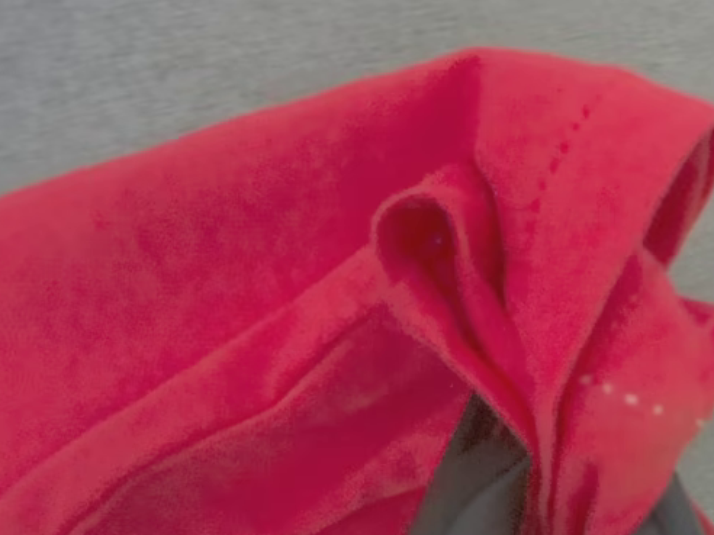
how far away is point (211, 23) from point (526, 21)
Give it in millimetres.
95 mm
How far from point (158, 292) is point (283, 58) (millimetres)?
89 mm
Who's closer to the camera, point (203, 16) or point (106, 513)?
Point (106, 513)
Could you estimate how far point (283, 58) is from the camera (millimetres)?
220 mm
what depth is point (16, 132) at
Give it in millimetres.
213 mm
